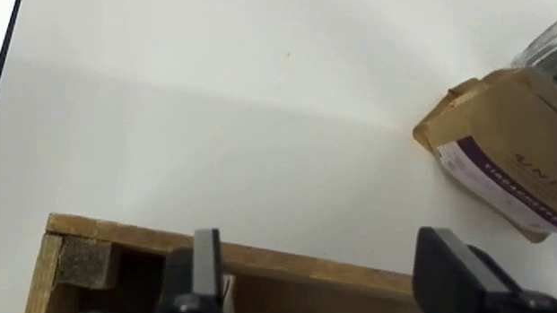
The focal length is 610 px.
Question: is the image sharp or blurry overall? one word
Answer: Blurry

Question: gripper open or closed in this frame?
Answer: open, fingers apart

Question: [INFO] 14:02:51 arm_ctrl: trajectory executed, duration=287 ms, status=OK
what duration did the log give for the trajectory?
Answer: The log gives a duration of 287 ms.

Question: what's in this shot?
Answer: Looking down at a white surface with an open wooden box at the bottom, a brown paper bag with a white and purple label on the right, and dark gripper fingers at the lower edge.

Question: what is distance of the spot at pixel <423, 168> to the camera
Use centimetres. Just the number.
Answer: 46.6

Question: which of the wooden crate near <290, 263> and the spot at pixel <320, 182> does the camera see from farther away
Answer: spot at pixel <320, 182>

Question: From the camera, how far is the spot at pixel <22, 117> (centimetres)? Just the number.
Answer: 41.6

